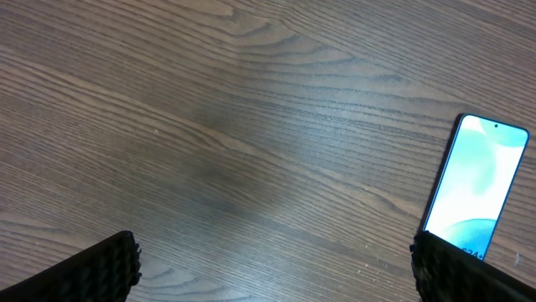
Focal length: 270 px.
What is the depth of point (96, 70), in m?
0.28
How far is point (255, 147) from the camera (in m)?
0.29
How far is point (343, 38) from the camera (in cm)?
27.8
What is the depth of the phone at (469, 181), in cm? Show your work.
Actual size ≈ 7.9 cm
Opposite edges: (440, 170), (507, 195)
Size in pixels = √((507 − 440)² + (195 − 170)²) = 72 px
Depth = focal length × actual size ÷ size in pixels = 270 × 7.9 ÷ 72 = 29.6 cm
